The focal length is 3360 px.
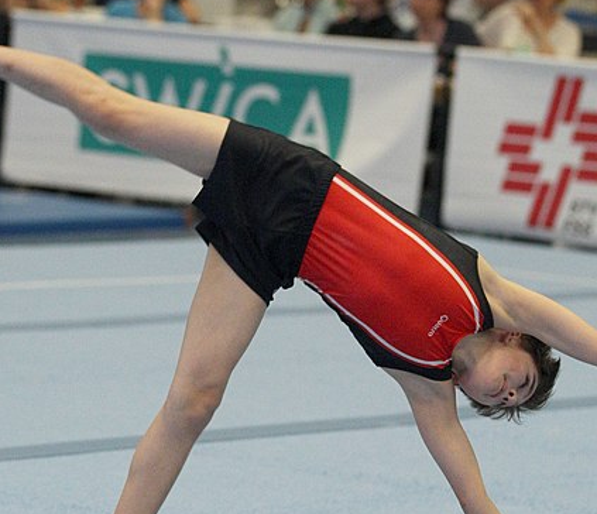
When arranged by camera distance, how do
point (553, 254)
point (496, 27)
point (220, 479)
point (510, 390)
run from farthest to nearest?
point (496, 27), point (553, 254), point (220, 479), point (510, 390)

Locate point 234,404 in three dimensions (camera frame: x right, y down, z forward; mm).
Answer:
(-182, 423, 9655)

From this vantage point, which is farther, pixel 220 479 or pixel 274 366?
pixel 274 366

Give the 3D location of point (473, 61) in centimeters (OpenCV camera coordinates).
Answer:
(82, -92, 1577)

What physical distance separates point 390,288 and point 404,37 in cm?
1183

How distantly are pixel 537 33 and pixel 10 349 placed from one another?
711cm

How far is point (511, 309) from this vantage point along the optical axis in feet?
19.6

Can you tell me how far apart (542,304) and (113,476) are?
2312 millimetres

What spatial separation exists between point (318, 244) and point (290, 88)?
10.3 meters

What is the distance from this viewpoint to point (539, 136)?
15370mm

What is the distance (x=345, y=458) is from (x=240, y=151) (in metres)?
2.66

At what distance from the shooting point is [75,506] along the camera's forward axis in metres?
7.51

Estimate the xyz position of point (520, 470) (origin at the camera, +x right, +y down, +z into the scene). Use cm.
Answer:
(56, 54, 844)

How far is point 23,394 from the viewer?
379 inches

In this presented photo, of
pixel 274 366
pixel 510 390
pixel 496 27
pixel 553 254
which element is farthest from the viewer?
pixel 496 27

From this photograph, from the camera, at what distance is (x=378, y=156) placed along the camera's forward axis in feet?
52.9

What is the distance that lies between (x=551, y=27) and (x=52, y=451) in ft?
32.7

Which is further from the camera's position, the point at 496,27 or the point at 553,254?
the point at 496,27

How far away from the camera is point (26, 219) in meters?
15.6

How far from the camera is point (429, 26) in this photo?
1744 centimetres

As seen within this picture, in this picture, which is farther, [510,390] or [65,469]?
[65,469]

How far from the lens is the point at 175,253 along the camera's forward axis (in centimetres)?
1514

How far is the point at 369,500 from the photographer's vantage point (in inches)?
308
